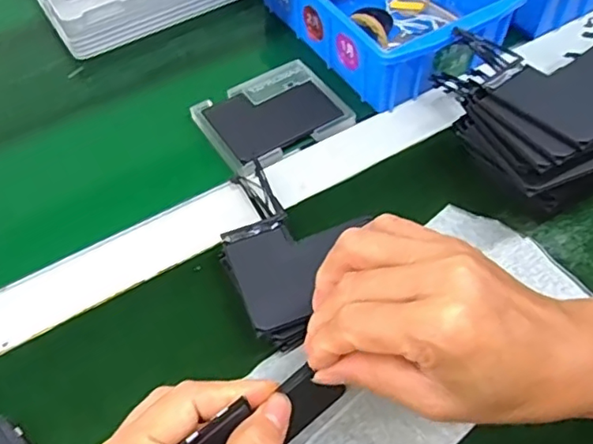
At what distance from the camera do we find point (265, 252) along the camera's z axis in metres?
0.338

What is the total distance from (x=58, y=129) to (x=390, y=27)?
0.964 ft

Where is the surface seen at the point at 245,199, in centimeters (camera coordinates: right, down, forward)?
(-3.5, -1.5, 39.1)

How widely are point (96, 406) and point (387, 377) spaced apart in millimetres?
162

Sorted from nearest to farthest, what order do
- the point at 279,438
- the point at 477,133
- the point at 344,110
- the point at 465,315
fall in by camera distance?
1. the point at 465,315
2. the point at 279,438
3. the point at 477,133
4. the point at 344,110

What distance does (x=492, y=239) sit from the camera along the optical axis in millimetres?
375

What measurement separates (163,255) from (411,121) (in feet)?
0.730

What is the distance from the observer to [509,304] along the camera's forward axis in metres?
0.236

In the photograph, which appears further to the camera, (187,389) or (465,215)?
(465,215)

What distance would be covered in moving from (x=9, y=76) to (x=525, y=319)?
440 mm

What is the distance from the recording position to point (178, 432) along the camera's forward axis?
0.239 m

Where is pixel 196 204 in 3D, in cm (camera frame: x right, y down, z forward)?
(-6.9, -1.2, 39.6)

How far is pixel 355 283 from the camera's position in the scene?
25.6cm

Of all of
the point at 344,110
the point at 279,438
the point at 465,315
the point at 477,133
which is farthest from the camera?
the point at 344,110

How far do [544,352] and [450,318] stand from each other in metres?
0.043

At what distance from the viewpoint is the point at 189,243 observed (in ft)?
1.235

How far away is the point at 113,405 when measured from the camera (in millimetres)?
316

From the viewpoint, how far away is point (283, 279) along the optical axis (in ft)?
1.075

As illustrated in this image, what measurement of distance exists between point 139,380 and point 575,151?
271 millimetres

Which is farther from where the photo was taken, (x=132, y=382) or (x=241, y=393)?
(x=132, y=382)

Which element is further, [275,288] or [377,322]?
[275,288]

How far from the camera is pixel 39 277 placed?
0.361 metres

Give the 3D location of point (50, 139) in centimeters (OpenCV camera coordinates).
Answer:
(-20.6, -6.9, 47.8)
